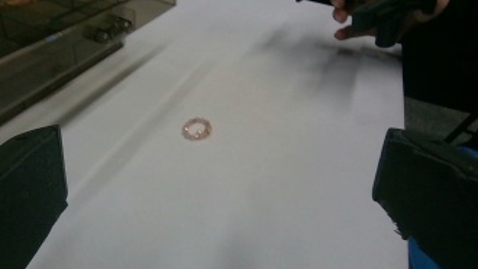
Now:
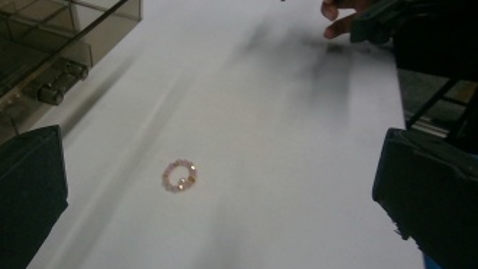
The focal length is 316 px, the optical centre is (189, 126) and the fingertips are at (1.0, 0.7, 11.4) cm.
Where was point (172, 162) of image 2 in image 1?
[191, 118]
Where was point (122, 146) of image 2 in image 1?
[150, 105]
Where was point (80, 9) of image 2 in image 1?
out of view
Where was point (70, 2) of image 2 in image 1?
out of view
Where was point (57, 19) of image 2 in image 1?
out of view
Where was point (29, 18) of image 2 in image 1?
out of view
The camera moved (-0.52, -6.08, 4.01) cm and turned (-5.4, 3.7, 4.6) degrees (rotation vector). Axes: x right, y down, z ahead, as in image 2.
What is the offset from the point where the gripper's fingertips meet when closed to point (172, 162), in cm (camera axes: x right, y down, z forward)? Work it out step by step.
In image 1: (191, 118)
Lens distortion: small
With the camera's turn undone = (191, 118) rotated by (5.4, -3.7, -4.6) degrees = (169, 89)
Parallax in y = 89 − 162 = -73 px
Pixels from centre = 89 − 126 = -37 px
Depth = (focal length × move down − pixels from centre × move ahead) ÷ parallax = (316 × (-6.08) − (-37) × 4.01) ÷ (-73) = (-1921.28 − (-148.37)) ÷ (-73) = -1772.91 ÷ (-73) = 24.3 cm
Right of the camera = (x − centre x) × depth ÷ focal length = (172 − 189) × 24.3 ÷ 316 = -1.3 cm
Down from the camera = (y − centre y) × depth ÷ focal length = (162 − 126) × 24.3 ÷ 316 = 2.8 cm
From the fingertips = (right, down, depth) − fingertips = (-1.3, 2.8, 24.3) − (1.0, 0.7, 11.4) = (-2.3, 2.1, 12.9) cm
If I closed now, would that point be between the fingertips? no
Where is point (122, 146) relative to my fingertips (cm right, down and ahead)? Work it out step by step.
In image 1: (150, 105)
Lens distortion: small
With the camera's turn undone = (150, 105) rotated by (5.4, -3.7, -4.6) degrees = (126, 79)
Parallax in y = 79 − 146 = -67 px
Pixels from centre = 79 − 126 = -47 px
Depth = (focal length × move down − pixels from centre × move ahead) ÷ parallax = (316 × (-6.08) − (-47) × 4.01) ÷ (-67) = (-1921.28 − (-188.47)) ÷ (-67) = -1732.81 ÷ (-67) = 25.9 cm
Right of the camera = (x − centre x) × depth ÷ focal length = (122 − 189) × 25.9 ÷ 316 = -5.5 cm
Down from the camera = (y − centre y) × depth ÷ focal length = (146 − 126) × 25.9 ÷ 316 = 1.6 cm
From the fingertips = (right, down, depth) − fingertips = (-5.5, 1.6, 25.9) − (1.0, 0.7, 11.4) = (-6.5, 0.9, 14.5) cm
If I closed now, would that point be between the fingertips? no
